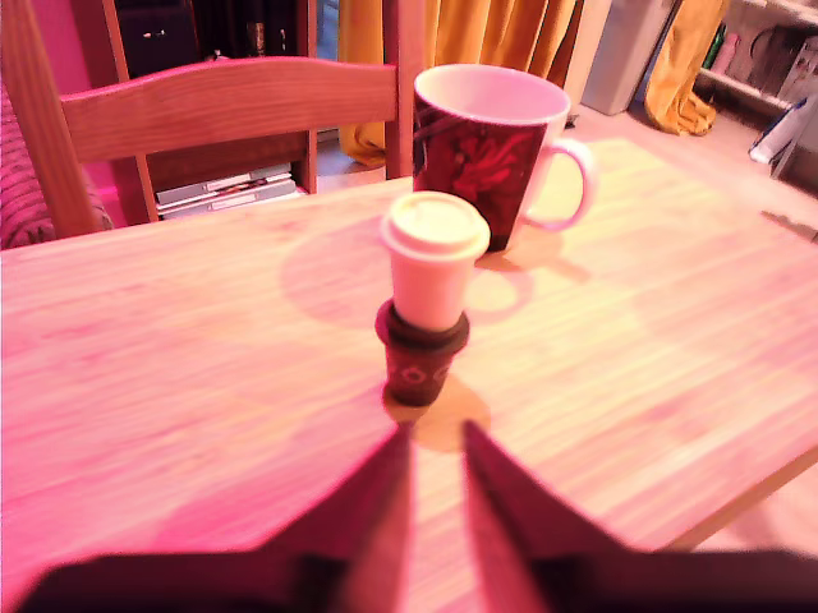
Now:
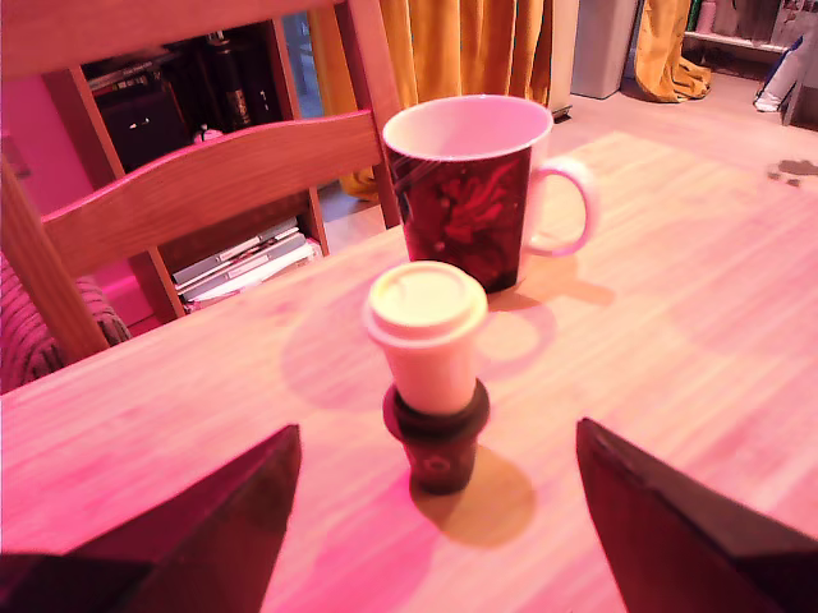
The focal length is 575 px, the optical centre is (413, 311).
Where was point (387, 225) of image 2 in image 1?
[391, 178]
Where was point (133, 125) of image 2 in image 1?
[147, 34]
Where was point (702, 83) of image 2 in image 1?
[705, 121]
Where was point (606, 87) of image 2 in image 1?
[615, 105]
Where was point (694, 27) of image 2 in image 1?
[710, 66]
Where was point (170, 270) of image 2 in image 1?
[155, 188]
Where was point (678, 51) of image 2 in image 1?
[689, 86]
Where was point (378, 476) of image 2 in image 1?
[356, 382]
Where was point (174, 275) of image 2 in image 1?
[158, 194]
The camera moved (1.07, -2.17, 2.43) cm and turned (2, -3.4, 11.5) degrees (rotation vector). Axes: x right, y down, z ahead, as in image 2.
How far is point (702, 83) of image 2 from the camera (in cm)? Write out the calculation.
Match in image 1: (705, 121)
Lens distortion: small
With the camera's turn undone = (705, 121) rotated by (-2, 3.4, -11.5) degrees = (702, 79)
Parallax in y = 79 − 83 = -4 px, too small to triangulate
Estimated depth ≈ 240.9 cm
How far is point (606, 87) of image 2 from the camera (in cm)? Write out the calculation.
Match in image 1: (615, 105)
Lens distortion: small
With the camera's turn undone = (615, 105) rotated by (-2, 3.4, -11.5) degrees = (607, 84)
Parallax in y = 84 − 87 = -3 px, too small to triangulate
Estimated depth ≈ 241.7 cm
